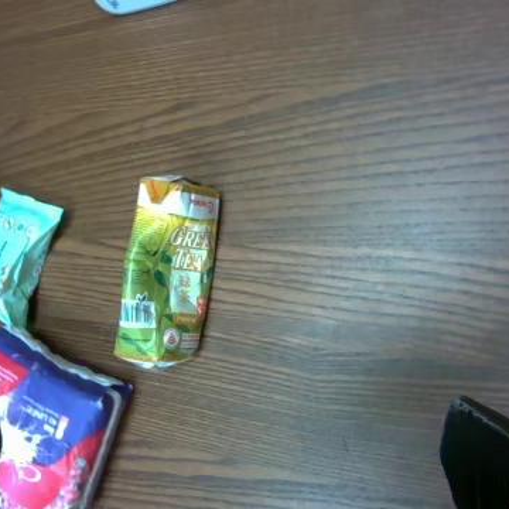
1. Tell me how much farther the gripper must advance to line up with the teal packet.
In the gripper's forward direction, the gap from the tips to the teal packet measures 0.314 metres.
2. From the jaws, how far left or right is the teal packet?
The sideways correction needed to align the end effector with the teal packet is 0.180 metres to the left.
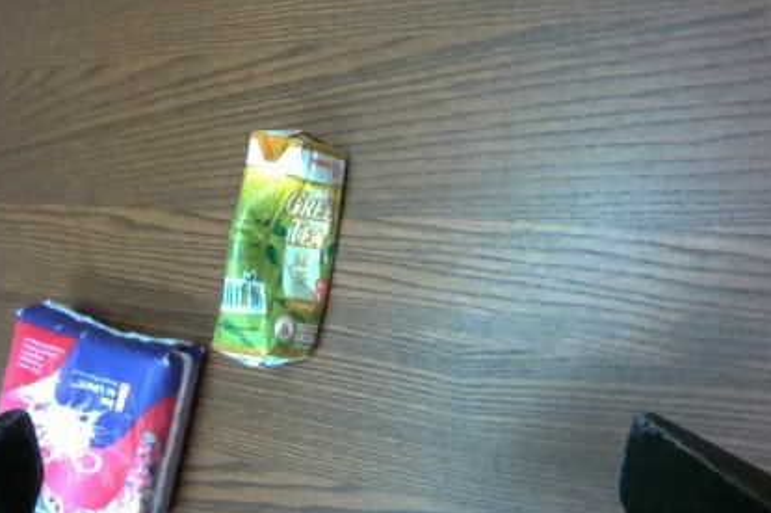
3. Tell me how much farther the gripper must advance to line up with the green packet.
In the gripper's forward direction, the gap from the tips to the green packet measures 0.244 metres.
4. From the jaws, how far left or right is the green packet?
The sideways correction needed to align the end effector with the green packet is 0.028 metres to the left.
